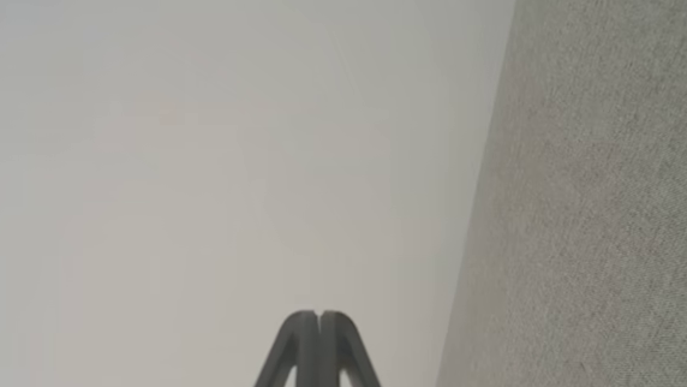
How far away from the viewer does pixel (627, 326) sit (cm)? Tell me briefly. From the lens, pixel (627, 326) is about 21.6 centimeters away.
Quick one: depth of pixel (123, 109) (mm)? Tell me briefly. Pixel (123, 109) is at a depth of 496 millimeters.
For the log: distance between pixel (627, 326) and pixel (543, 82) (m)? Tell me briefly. The direct distance between pixel (627, 326) and pixel (543, 82) works out to 0.136 meters.
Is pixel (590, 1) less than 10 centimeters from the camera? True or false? false
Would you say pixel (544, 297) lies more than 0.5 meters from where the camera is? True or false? false
